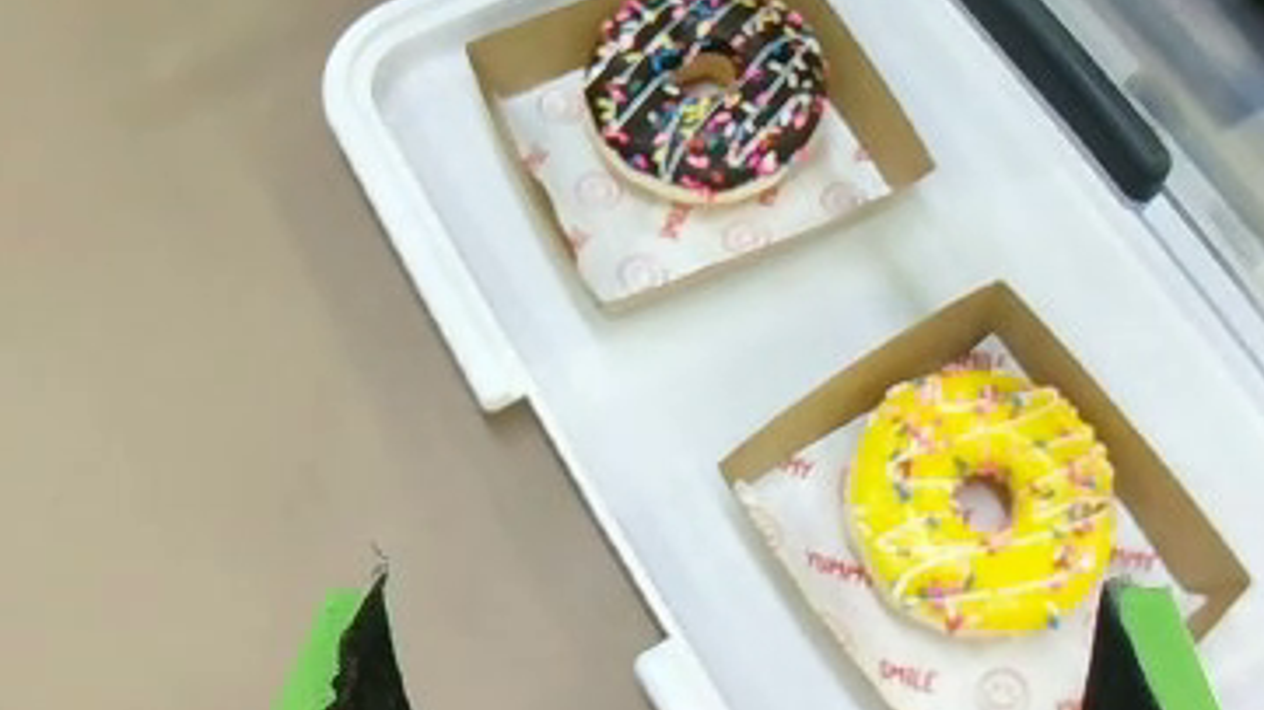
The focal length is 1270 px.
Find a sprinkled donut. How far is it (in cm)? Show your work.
Position in the image: (684, 141)
Edge pixels: (586, 90), (824, 90)
Size in pixels = 824 - 586 = 238 px
Actual size ~ 9.0 cm
Distance from the camera = focal length * actual size / size in pixels = 1270 * 9.0 / 238 = 48.0 cm
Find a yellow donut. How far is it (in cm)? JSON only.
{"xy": [964, 428], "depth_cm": 41.8}
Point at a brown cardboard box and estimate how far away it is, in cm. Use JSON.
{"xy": [1174, 519], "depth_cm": 41.7}
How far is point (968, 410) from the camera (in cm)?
42.2
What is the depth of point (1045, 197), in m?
0.504
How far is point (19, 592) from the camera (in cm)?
40.3
